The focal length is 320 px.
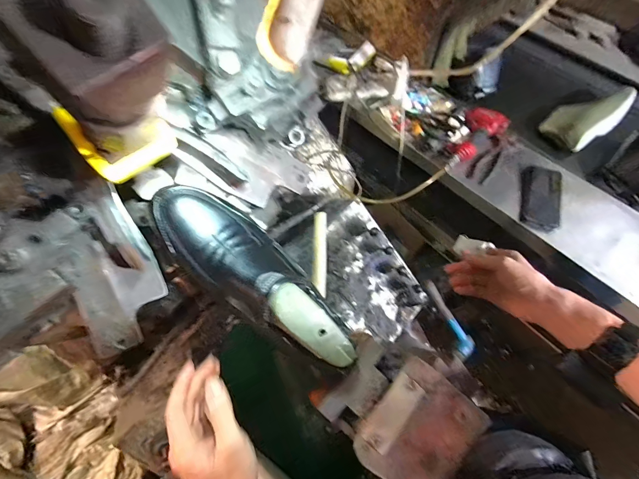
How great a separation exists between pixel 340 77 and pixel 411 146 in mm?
305

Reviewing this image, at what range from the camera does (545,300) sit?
17.63 inches

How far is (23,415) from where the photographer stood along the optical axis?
4.752ft

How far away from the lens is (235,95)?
0.346 meters

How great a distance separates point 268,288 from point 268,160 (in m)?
0.216

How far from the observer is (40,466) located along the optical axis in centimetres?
141.9

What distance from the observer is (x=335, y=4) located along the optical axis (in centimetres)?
100.3

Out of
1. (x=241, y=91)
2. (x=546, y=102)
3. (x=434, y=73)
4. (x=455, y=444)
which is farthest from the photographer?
(x=546, y=102)

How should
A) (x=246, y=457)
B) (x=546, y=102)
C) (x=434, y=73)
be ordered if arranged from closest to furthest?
(x=246, y=457), (x=434, y=73), (x=546, y=102)

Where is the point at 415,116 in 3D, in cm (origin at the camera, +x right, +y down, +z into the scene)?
(27.1, -34.8, 90.5)

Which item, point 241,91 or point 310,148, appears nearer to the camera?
point 241,91

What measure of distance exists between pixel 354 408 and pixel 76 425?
1.627 meters

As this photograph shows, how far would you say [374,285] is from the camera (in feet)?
2.677

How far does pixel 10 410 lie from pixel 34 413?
0.094m

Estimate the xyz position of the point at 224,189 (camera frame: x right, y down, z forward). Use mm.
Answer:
(-127, -67, 428)

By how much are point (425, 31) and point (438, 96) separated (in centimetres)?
17.9

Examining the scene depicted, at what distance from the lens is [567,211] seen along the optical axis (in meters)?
0.785

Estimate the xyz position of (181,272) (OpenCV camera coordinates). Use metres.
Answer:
(-0.178, 0.042, 0.412)

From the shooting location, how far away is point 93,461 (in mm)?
1293

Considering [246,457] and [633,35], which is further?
[633,35]

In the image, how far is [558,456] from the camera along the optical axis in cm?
45.3

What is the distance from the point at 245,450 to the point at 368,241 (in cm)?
56.4

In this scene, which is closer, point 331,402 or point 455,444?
point 331,402
